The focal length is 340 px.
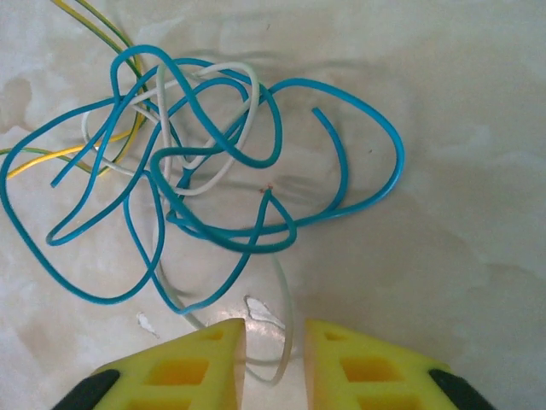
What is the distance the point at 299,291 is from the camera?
10.0 centimetres

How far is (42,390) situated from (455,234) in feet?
0.64

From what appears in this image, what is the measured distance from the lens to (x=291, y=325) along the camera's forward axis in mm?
102

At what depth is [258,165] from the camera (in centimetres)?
9.2

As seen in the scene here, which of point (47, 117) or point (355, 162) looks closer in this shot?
point (355, 162)

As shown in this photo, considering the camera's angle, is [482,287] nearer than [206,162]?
Yes

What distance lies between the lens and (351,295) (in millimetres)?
93

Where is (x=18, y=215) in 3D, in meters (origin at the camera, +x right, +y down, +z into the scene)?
(-0.127, 0.004, 0.165)

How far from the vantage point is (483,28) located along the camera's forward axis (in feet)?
0.25

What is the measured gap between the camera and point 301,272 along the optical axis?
0.10 m

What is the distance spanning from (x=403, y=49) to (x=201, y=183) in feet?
0.24

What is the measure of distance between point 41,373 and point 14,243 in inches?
2.60

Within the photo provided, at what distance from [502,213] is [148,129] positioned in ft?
0.37

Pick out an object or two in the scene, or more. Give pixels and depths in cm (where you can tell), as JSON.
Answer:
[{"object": "messy knot", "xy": [213, 162], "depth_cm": 11.1}, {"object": "blue wire", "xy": [398, 154]}, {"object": "white wire", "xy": [288, 307]}]

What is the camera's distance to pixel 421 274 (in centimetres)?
8.5

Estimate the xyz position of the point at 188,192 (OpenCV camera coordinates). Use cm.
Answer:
(-2.8, -0.5, 11.3)

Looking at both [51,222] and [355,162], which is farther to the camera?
[51,222]

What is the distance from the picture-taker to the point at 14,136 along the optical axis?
0.16m
